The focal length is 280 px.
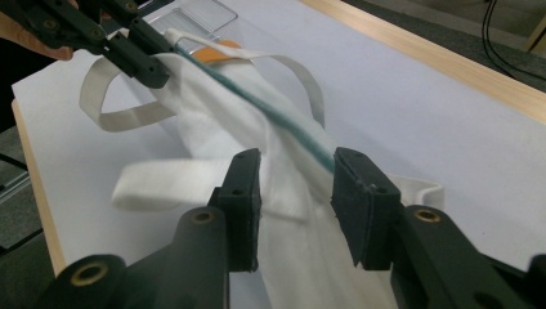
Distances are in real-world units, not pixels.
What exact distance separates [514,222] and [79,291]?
1.124 ft

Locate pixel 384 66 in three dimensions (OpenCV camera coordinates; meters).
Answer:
(0.159, -0.125, 0.398)

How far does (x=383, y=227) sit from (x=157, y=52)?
0.19 meters

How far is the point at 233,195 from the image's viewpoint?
2.84 inches

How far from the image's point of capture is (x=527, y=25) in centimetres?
125.1

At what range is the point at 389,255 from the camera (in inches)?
2.95

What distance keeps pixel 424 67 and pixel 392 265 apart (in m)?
0.39

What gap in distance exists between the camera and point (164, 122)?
0.40 meters

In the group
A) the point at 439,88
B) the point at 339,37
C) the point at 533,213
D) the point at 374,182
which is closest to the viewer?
the point at 374,182

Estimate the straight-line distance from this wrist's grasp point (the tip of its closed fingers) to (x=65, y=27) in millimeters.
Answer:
181

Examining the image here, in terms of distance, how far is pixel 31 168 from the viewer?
0.40 meters

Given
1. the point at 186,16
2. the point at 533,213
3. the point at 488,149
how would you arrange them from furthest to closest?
the point at 186,16
the point at 488,149
the point at 533,213

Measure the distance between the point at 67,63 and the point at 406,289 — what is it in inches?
25.43

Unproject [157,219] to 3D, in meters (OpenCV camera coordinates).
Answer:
(-0.131, 0.075, 0.318)

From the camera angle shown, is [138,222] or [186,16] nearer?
[138,222]

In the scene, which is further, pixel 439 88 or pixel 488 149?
pixel 439 88

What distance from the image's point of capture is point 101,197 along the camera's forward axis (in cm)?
34.8

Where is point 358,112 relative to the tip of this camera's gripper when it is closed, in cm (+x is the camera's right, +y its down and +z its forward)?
(10.2, -6.0, 24.8)

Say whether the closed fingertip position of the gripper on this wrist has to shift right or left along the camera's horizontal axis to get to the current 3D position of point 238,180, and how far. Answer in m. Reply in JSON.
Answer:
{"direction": "left", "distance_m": 0.018}

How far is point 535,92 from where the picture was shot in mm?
356

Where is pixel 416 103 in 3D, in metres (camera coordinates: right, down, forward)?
(0.183, -0.064, 0.354)

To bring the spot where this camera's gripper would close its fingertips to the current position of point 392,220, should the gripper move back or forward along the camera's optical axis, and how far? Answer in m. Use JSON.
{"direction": "back", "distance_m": 0.039}

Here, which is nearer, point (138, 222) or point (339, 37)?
point (138, 222)

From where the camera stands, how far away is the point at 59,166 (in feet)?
1.27

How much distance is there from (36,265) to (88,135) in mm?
202

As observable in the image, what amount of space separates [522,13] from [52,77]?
71.47 inches

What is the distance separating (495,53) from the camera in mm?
1246
